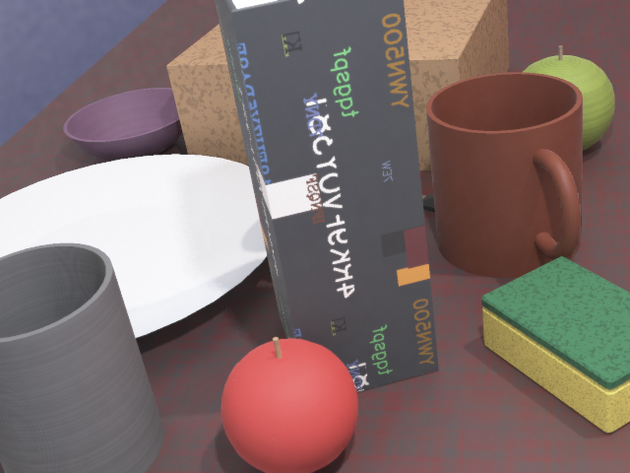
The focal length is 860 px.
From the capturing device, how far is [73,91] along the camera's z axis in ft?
3.021

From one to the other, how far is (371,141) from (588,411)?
0.523 ft

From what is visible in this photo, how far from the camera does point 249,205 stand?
60.5 centimetres

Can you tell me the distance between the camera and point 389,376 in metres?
0.442

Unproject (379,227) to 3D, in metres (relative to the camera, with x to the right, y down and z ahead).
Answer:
(0.030, -0.004, 0.398)

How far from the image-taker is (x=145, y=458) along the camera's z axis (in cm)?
41.4

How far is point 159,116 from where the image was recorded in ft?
2.571

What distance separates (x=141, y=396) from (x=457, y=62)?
31.9cm

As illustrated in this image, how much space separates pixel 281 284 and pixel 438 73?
0.239 m

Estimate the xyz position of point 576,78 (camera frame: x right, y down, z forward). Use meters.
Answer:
(0.179, -0.108, 0.591)

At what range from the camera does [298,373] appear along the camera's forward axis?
0.374 meters

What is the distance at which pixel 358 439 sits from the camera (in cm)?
41.4

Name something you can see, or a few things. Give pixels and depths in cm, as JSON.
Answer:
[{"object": "plate", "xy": [149, 228], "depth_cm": 62.1}, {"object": "mug", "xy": [507, 171], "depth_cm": 47.3}, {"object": "bowl", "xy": [126, 122], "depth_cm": 78.6}, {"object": "sponge", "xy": [566, 337], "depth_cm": 40.5}]

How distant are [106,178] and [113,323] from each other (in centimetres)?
31.5

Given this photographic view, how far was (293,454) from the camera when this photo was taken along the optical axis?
1.215ft

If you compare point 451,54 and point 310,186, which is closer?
point 310,186

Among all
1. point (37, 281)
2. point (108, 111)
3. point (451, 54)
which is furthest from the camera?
point (108, 111)

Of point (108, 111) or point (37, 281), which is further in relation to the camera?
point (108, 111)
